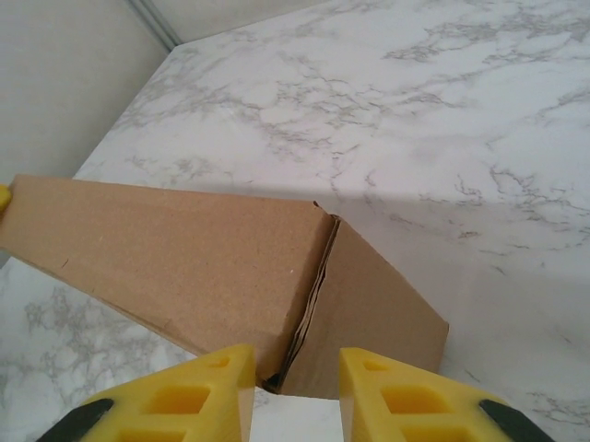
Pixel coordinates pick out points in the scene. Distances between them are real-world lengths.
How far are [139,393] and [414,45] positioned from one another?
444 millimetres

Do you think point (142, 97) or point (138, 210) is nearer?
point (138, 210)

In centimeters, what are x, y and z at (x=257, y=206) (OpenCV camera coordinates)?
(-1.3, -0.6, 12.5)

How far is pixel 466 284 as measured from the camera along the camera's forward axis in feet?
0.791

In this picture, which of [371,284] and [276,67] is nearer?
[371,284]

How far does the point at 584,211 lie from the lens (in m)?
0.231

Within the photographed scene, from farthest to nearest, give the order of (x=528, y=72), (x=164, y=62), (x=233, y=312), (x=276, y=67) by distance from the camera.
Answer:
(x=164, y=62), (x=276, y=67), (x=528, y=72), (x=233, y=312)

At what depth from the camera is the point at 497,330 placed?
0.218 m

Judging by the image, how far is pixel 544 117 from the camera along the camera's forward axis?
0.281 m

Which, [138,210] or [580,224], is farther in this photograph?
[580,224]

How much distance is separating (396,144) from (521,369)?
0.690ft

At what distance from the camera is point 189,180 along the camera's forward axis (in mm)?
473

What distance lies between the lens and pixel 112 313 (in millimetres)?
398

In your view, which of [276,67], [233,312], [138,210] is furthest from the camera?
[276,67]

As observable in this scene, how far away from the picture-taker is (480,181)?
0.277m

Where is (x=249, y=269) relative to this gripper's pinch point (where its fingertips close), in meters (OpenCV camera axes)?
(-0.015, -0.022, 0.023)

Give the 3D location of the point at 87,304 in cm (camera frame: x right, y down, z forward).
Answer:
(-24.7, 9.6, 42.8)

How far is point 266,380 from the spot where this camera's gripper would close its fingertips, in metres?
0.014

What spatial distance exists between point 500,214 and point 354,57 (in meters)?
0.288

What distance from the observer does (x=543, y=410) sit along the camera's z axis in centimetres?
18.8

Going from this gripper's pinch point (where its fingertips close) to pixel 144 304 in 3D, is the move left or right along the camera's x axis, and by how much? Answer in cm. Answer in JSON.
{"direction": "left", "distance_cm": 5.6}

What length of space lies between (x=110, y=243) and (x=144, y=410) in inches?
4.56

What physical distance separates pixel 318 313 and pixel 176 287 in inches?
2.08

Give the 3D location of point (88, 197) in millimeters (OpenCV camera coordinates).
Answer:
(-110, -14, 191)

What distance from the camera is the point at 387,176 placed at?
0.322 meters

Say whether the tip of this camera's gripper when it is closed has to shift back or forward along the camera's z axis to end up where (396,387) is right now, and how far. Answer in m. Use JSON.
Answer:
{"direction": "back", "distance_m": 0.023}

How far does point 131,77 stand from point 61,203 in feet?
2.309
